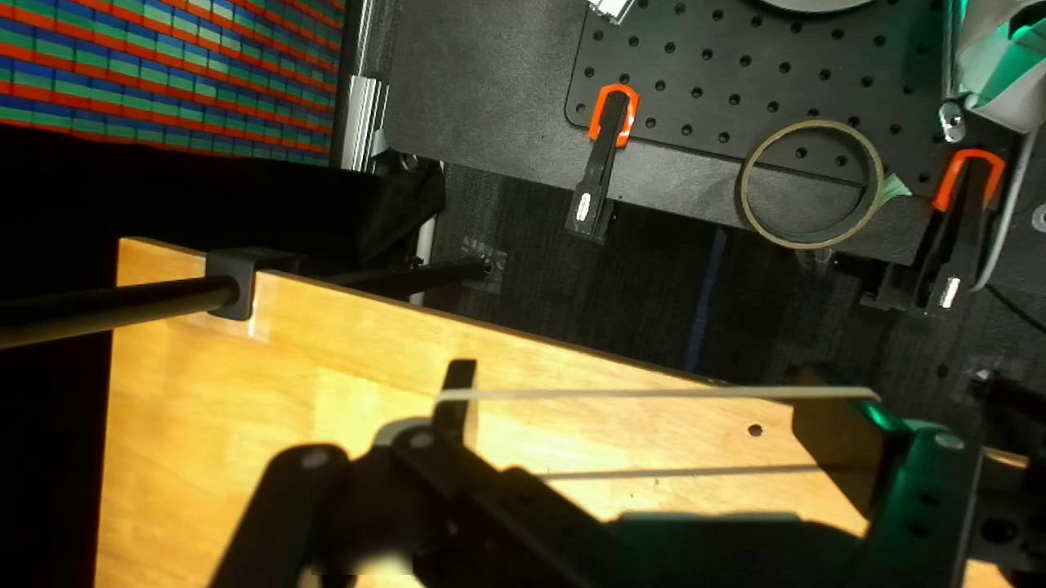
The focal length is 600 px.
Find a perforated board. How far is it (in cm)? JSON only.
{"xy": [739, 68], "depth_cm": 42.4}
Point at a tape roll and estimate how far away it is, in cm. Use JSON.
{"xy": [822, 238], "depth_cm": 42.3}
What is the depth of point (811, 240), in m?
0.426
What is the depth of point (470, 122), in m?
0.496
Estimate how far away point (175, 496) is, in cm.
56.7
